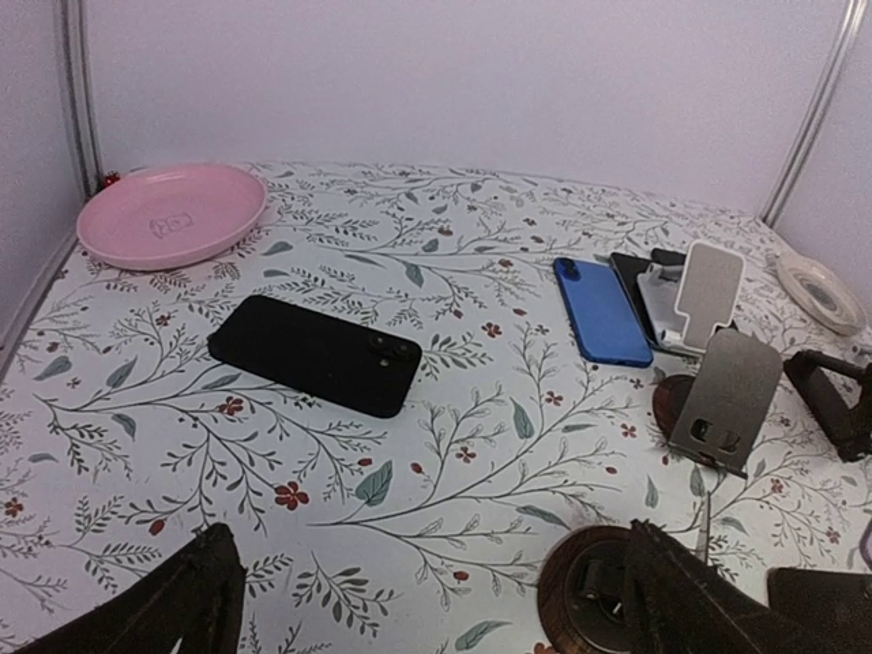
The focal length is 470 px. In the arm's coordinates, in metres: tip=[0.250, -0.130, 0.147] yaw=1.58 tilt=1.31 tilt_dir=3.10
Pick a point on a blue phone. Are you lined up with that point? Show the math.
Blue phone: at (606, 327)
Spot straight below the gripper: (379, 649)
Gap right in the image ~ 0.181 m
Gap up in the image ~ 0.259 m
Image right, in the arm's axes = (cos(yaw), sin(yaw)) = (cos(1.58), sin(1.58)) = (-0.009, 1.000)
Image up, in the arm's axes = (-sin(yaw), cos(yaw)) = (-1.000, -0.009)
Move = gap right * image right + gap up * image up = 0.181 * (-0.009, 1.000) + 0.259 * (-1.000, -0.009) = (-0.261, 0.179) m
Goal = tip + move = (0.250, -0.130) + (-0.261, 0.179) = (-0.011, 0.049) m
Distance to move = sqrt((-0.261)**2 + 0.179**2) = 0.316 m
Lined up (within 0.02 m)? 0.316 >= 0.02, so no
